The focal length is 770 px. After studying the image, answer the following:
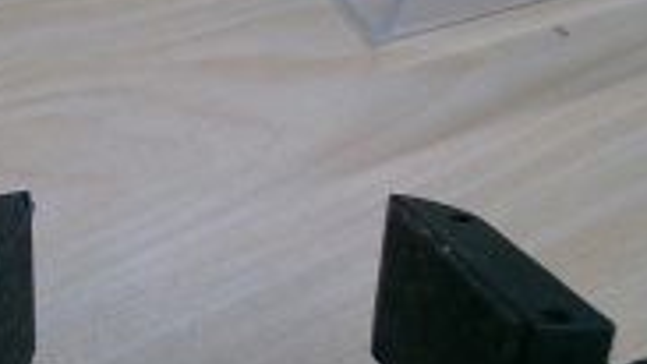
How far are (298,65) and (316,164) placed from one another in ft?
0.098

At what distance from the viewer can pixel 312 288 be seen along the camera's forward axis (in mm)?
153

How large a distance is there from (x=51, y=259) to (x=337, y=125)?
7.3cm

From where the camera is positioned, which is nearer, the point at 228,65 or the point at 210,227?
the point at 210,227

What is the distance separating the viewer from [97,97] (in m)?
0.168

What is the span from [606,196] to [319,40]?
75mm

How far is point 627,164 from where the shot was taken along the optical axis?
19.8cm

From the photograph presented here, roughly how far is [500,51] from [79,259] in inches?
4.84

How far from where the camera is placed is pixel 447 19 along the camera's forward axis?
0.682ft

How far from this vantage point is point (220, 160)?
0.166 meters

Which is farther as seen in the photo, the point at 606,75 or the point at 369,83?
the point at 606,75

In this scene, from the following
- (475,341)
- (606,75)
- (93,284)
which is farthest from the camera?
(606,75)

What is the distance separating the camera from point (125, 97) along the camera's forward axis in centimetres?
17.0

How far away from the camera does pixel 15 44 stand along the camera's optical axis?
17.1 cm

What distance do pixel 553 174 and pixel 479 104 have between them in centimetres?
2.4

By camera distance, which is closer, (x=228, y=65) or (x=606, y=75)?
(x=228, y=65)

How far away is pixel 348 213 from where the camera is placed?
0.546 ft

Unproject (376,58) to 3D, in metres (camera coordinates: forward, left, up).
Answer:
(0.198, -0.012, 0.030)

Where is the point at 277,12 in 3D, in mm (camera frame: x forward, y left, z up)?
(200, 13, 42)

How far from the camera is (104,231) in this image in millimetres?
148

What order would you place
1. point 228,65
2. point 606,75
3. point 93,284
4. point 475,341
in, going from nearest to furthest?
1. point 475,341
2. point 93,284
3. point 228,65
4. point 606,75

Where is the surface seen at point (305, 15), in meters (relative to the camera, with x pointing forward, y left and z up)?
(0.202, 0.006, 0.042)
